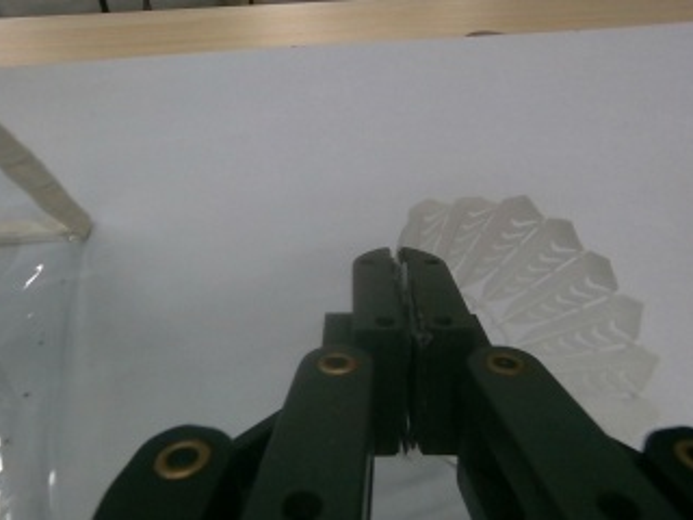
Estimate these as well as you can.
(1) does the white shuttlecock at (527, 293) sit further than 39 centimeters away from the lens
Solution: No
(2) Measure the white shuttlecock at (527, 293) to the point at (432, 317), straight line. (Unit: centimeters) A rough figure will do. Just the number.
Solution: 11
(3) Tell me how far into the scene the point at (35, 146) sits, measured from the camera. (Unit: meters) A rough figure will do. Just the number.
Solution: 0.22
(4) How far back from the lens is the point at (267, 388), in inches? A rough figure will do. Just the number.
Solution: 6
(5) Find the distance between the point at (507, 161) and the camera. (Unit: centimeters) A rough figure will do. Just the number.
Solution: 24
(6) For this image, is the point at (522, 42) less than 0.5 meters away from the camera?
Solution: Yes
